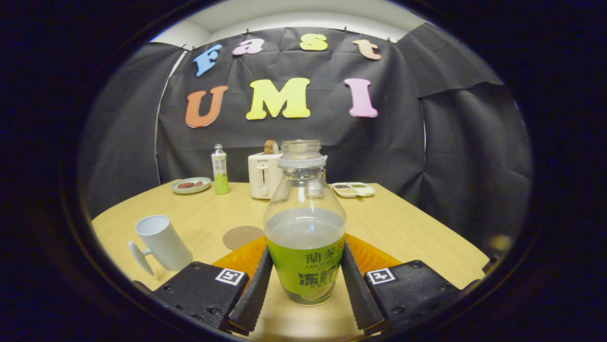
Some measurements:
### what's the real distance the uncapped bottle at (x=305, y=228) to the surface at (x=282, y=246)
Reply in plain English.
Approximately 1 inch.

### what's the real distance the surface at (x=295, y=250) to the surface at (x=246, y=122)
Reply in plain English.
Approximately 32 inches.

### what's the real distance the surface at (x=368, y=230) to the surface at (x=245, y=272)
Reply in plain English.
Approximately 12 inches.

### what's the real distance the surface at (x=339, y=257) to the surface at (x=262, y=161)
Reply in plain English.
Approximately 17 inches.

